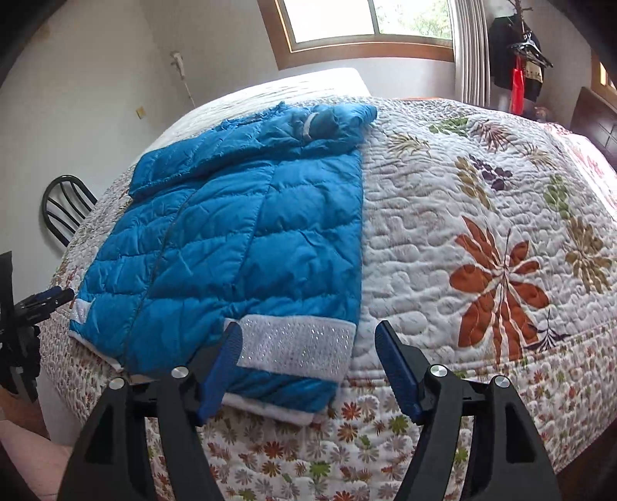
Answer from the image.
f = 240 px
- Depth estimate for the point at (139, 122), please.
- The camera is 121.2cm from the point at (139, 122).
- The point at (349, 101) — depth?
- About 45.8cm from the camera.
- Tell me the distance between the camera and the point at (385, 278).
- Estimated at 18.8cm.
- Please report the distance between the lens and the point at (502, 234).
- I'd estimate 21.9cm.
